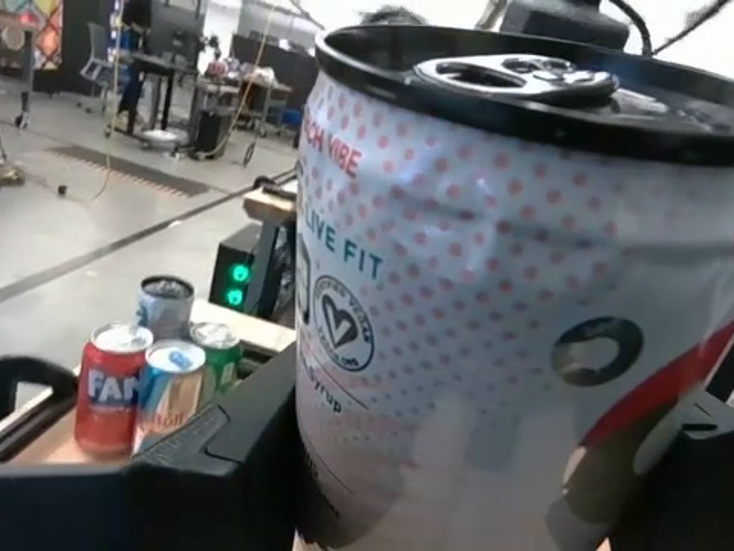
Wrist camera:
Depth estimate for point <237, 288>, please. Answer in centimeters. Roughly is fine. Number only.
227
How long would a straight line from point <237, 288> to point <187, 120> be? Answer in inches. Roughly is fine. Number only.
160
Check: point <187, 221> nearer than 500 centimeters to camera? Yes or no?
yes
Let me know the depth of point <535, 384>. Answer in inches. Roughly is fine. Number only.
2
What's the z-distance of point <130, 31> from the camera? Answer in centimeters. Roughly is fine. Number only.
502
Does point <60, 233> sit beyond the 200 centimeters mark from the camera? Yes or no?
yes
